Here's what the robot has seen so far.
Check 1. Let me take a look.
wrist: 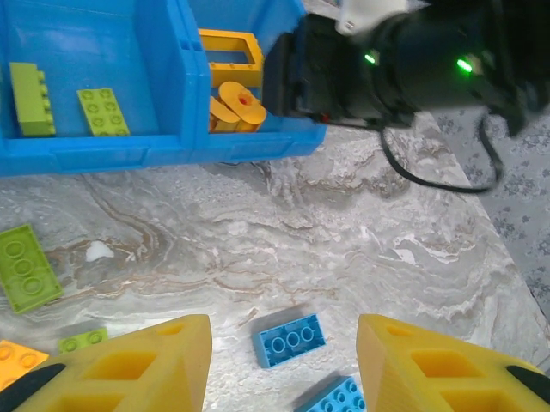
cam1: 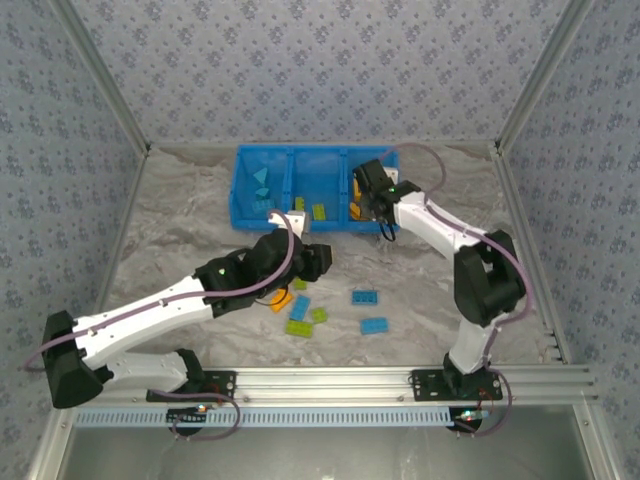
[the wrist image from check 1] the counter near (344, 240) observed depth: 414 mm
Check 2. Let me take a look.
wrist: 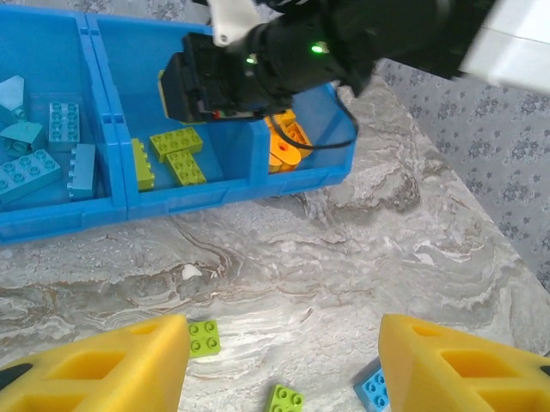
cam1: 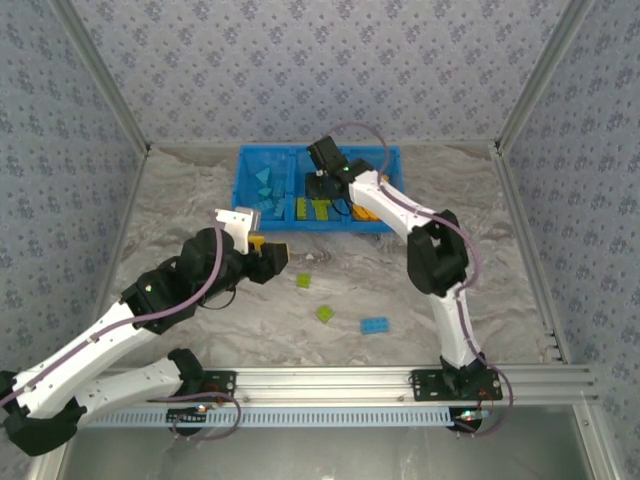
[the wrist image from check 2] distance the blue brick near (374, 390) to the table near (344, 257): 170 mm
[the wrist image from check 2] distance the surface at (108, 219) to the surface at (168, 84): 154 mm
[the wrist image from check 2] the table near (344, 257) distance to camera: 475 mm
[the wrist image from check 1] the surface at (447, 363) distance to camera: 70 mm
